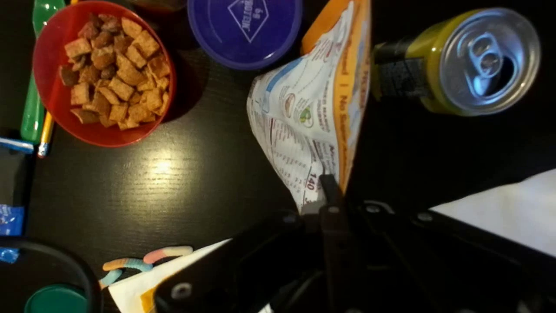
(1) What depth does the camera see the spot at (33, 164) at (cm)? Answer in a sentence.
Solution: The spot at (33, 164) has a depth from the camera of 33.8 cm.
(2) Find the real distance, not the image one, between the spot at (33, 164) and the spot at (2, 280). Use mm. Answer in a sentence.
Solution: The actual distance between the spot at (33, 164) and the spot at (2, 280) is close to 152 mm.
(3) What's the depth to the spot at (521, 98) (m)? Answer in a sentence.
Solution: The estimated depth of the spot at (521, 98) from the camera is 0.317 m.
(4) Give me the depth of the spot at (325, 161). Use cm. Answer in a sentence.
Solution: The spot at (325, 161) has a depth from the camera of 16.5 cm.
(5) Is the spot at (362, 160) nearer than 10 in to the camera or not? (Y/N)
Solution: N
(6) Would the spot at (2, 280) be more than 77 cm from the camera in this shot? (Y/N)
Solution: N
